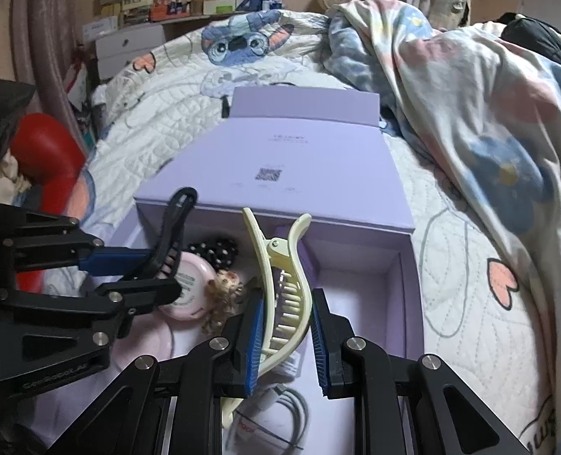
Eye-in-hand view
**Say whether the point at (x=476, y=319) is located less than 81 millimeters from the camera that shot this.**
No.

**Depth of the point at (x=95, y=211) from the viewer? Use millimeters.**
The camera is 233 millimeters from the point at (x=95, y=211).

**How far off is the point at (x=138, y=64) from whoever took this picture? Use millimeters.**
The depth is 401 millimeters.

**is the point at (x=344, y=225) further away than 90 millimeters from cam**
Yes.

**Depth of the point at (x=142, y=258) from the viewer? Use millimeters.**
Roughly 141 millimeters.

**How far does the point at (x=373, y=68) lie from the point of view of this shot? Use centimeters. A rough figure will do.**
Its depth is about 42 centimeters.

